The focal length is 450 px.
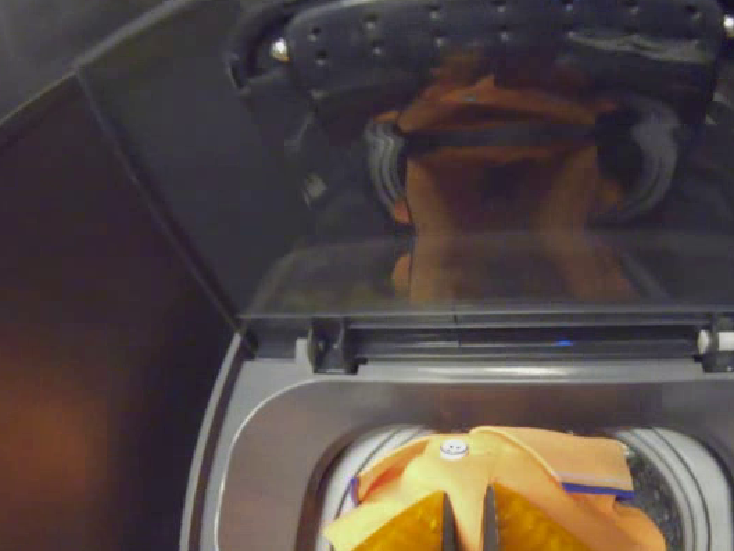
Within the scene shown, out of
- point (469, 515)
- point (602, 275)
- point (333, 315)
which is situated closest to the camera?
point (469, 515)

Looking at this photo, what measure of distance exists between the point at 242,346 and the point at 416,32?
22.6 cm

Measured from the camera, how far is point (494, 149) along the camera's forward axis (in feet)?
0.513

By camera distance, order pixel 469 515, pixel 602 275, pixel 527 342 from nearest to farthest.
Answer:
1. pixel 469 515
2. pixel 602 275
3. pixel 527 342

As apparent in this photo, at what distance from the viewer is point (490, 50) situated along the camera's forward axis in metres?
0.127

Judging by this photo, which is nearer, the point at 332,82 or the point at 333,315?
the point at 332,82

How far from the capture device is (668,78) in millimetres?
112

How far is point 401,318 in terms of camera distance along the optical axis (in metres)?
0.232

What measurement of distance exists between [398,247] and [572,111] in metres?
0.103

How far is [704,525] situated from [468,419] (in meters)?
0.168

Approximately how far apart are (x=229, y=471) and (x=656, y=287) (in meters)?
0.259

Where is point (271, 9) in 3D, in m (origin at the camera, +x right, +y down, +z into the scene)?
(-0.043, -0.112, 0.132)

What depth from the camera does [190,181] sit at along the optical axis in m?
0.205

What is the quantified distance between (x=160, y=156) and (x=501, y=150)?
0.159 metres

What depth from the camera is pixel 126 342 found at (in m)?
0.274

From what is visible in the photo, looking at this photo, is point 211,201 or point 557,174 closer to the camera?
point 557,174

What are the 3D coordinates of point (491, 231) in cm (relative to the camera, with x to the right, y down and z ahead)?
(5.2, -2.2, 18.4)

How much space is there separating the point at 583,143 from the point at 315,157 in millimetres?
105

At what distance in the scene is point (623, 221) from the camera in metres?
0.161

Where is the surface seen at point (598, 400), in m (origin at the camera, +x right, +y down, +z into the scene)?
(0.117, 0.074, 0.199)

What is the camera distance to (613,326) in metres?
0.192

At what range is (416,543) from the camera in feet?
0.326

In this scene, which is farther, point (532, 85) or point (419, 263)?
point (419, 263)
